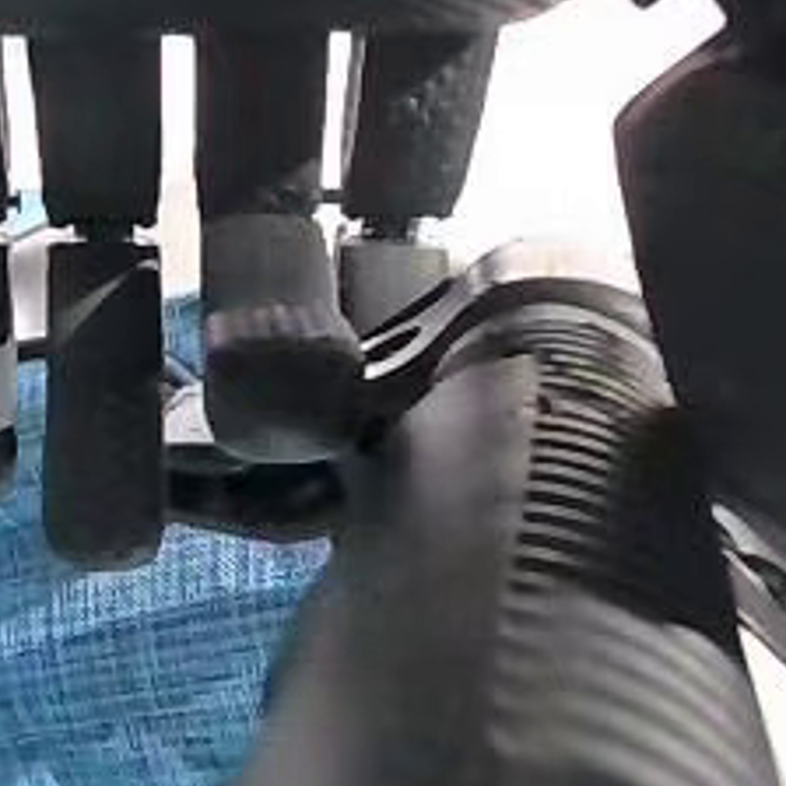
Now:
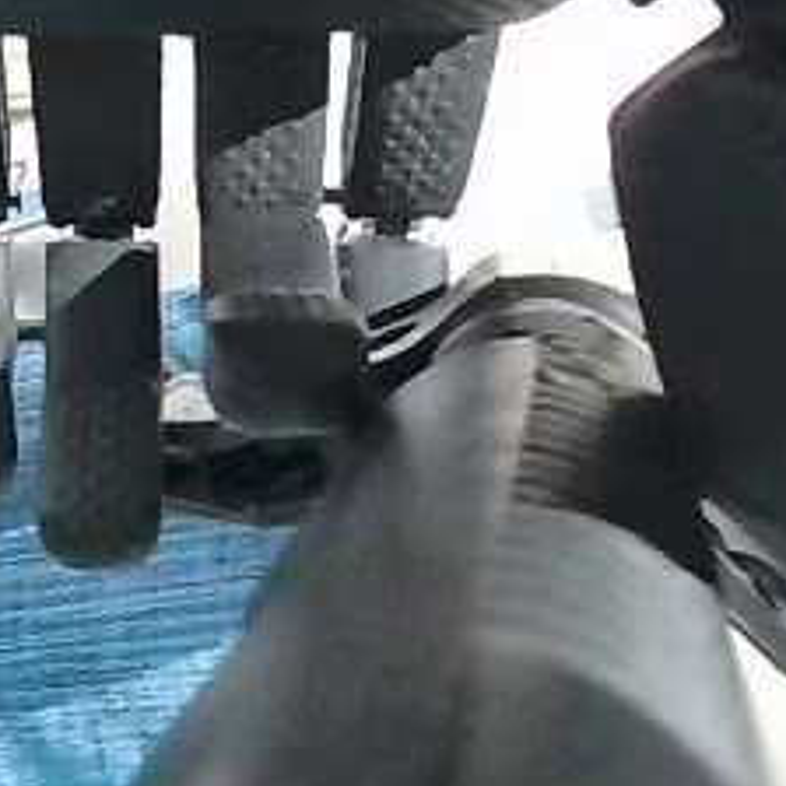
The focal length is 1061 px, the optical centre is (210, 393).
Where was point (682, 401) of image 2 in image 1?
on the gripper
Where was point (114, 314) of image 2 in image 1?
moved
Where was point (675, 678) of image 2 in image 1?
on the gripper
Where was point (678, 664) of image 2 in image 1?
on the gripper
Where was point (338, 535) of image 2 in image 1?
on the gripper
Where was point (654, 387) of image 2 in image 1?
on the gripper
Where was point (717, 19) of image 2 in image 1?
on the gripper
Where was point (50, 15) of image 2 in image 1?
on the gripper
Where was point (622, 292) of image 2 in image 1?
on the gripper
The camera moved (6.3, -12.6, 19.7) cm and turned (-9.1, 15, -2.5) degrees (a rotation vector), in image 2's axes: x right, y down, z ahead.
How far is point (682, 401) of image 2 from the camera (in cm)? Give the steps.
Match in image 1: it moves with the camera, so can't triangulate
Estimated depth: about 8.1 cm
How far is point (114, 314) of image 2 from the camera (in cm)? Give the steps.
Match in image 1: it moved, so can't triangulate
Estimated depth: about 13.3 cm
